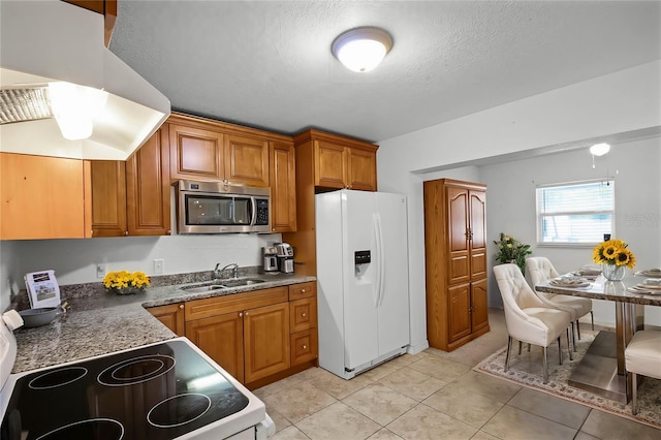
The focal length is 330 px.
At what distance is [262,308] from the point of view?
112 inches

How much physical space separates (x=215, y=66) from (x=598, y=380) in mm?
3795

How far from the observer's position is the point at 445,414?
7.74ft

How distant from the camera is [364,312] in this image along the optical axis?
3115mm

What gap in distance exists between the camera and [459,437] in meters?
2.11

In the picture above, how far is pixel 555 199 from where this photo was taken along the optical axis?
4723 millimetres

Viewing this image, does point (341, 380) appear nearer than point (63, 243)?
No

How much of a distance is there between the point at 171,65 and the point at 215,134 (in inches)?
37.0

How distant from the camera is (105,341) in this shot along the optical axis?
56.3 inches

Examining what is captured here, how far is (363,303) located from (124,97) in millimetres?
2703

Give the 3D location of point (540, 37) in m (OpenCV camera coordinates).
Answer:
(1.15, -1.00, 1.78)

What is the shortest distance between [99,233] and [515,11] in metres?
2.91

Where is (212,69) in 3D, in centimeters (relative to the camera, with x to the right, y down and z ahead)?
(-74, -95, 205)

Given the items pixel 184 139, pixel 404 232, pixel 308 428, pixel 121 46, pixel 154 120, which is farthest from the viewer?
pixel 404 232

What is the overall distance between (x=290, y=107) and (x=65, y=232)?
5.91 ft

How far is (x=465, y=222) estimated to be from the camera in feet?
12.8

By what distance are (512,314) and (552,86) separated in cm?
191

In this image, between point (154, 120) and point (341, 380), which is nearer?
point (154, 120)

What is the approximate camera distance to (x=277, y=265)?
11.5ft

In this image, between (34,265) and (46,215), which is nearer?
(46,215)

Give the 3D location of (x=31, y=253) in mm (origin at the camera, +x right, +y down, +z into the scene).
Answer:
(-2157, 242, 2348)

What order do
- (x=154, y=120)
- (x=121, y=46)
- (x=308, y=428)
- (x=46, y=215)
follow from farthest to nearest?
(x=308, y=428) > (x=121, y=46) > (x=46, y=215) > (x=154, y=120)

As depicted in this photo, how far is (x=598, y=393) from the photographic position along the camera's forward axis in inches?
100
